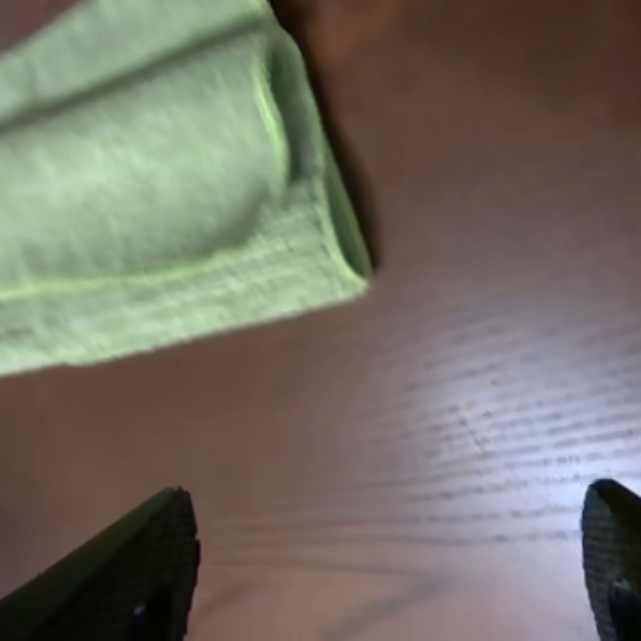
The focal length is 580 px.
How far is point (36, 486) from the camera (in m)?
0.334
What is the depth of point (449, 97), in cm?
16.1
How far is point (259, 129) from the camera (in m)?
0.168
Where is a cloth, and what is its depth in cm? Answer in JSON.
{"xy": [95, 214], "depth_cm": 21.1}
